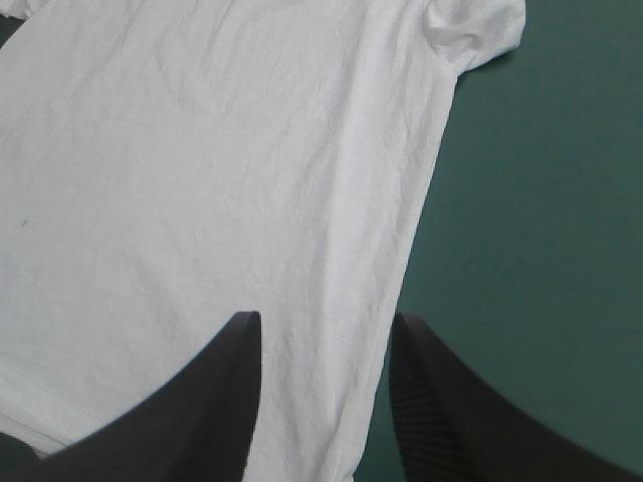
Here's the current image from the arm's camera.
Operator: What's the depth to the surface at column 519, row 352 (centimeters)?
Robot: Estimated at 33.5 cm.
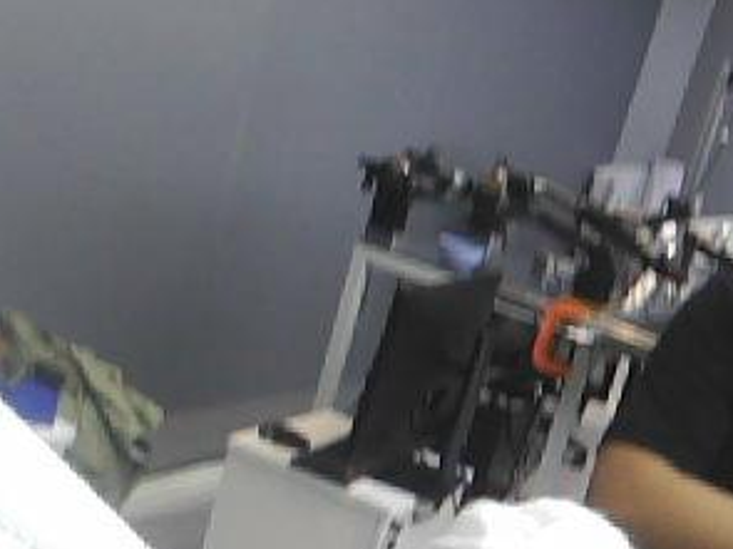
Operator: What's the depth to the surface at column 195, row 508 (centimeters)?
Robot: Estimated at 359.9 cm.
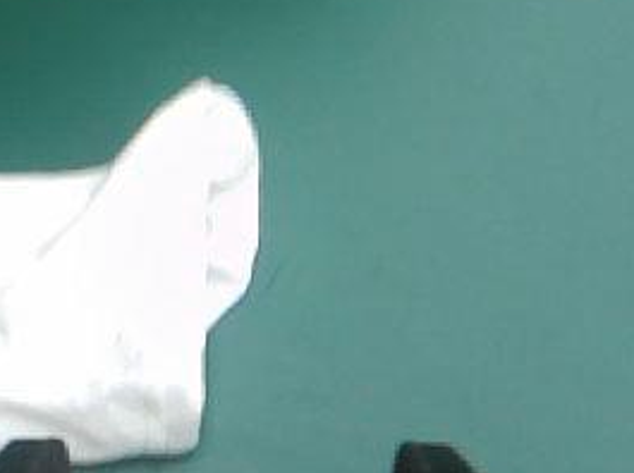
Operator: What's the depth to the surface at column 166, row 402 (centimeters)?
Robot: Estimated at 38.3 cm.
